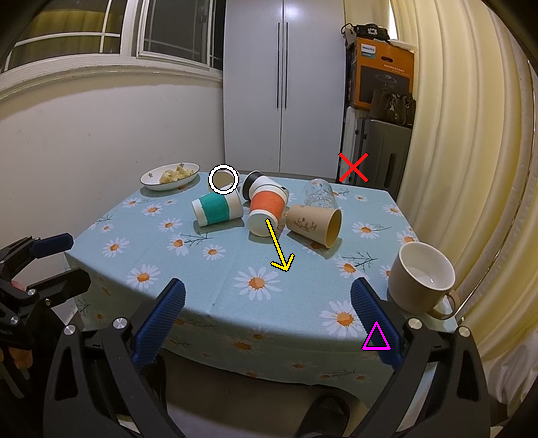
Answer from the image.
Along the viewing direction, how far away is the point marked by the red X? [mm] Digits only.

1332

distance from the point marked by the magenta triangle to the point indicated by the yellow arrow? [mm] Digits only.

240

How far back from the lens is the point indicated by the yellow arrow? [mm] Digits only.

312

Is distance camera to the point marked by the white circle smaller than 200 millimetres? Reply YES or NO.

NO

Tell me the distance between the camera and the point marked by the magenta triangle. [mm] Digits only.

74

